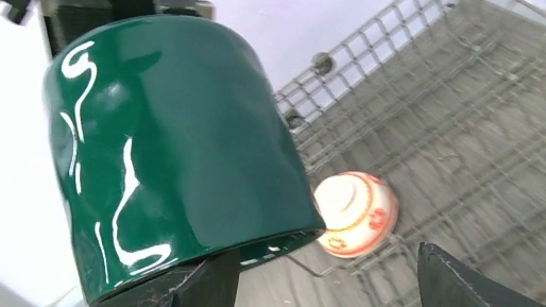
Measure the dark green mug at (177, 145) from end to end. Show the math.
Physical size ≈ 7.4 cm
Edge pixels: (57, 172), (283, 122)
Size in pixels = √((283 − 57)² + (172 − 122)²) = 231 px
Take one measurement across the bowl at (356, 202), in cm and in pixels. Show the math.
Physical size ≈ 10.1 cm
Edge pixels: (354, 171), (360, 255)
Size in pixels = √((360 − 354)² + (255 − 171)²) = 84 px
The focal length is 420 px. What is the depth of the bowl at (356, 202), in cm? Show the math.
Depth = focal length × physical size / size in pixels = 420 × 10.1 / 84 = 50.5 cm
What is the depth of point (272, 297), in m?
0.54
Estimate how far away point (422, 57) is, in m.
0.63
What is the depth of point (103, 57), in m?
0.13
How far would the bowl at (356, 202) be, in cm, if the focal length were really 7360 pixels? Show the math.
Depth = focal length × physical size / size in pixels = 7360 × 10.1 / 84 = 885.0 cm
